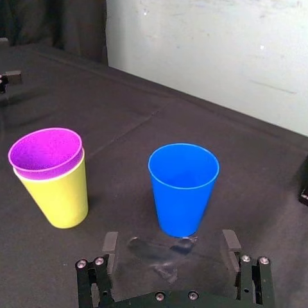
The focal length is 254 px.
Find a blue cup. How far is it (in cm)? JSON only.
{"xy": [183, 189], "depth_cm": 20.5}
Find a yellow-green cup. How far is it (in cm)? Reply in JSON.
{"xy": [62, 199], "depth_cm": 23.5}
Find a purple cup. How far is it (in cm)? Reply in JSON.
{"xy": [45, 150], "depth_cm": 25.7}
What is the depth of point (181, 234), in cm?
25.9
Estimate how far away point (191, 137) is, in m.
0.401
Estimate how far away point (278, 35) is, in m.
0.586
